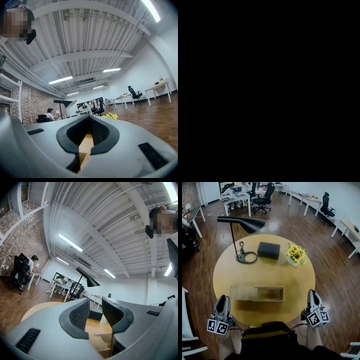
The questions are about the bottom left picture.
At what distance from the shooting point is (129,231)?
3.863 ft

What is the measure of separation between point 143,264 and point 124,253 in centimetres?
134.1

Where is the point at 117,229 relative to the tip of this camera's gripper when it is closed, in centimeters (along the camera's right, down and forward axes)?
(91.5, -147.6, 122.5)

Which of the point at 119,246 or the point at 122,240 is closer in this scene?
the point at 122,240

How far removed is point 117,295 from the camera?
332.9 centimetres

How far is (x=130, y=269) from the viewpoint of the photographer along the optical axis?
2655 mm

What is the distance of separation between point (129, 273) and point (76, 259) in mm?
4328

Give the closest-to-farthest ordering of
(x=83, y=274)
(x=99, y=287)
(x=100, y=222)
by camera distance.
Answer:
(x=83, y=274) < (x=100, y=222) < (x=99, y=287)

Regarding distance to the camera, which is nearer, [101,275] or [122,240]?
[122,240]

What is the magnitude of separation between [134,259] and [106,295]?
3.536 m

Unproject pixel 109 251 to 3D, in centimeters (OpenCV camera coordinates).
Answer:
(88.6, -88.4, 208.4)

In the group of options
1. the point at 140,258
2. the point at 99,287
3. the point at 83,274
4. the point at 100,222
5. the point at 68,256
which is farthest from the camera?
the point at 99,287

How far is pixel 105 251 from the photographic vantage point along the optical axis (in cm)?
256.0

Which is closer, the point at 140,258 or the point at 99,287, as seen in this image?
the point at 140,258

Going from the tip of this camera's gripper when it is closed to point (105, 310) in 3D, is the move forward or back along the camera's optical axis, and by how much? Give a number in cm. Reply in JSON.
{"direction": "back", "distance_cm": 2.1}

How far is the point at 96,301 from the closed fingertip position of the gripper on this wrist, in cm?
539.6

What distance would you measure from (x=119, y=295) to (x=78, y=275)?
4.526 m

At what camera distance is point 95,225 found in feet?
5.100

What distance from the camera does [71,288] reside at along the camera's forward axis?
3852mm

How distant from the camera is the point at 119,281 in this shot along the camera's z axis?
3808 millimetres

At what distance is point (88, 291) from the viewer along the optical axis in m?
5.865

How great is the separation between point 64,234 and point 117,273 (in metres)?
4.565

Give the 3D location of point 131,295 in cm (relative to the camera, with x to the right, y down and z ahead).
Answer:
(272.7, 164.8, 257.1)

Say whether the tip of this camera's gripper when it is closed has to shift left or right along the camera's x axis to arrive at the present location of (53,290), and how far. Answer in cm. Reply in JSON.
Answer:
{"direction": "left", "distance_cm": 170.9}

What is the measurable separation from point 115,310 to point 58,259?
596.9cm

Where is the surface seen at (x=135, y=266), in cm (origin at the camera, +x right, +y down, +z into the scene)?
(274.6, -25.9, 237.3)

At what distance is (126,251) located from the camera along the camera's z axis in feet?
6.293
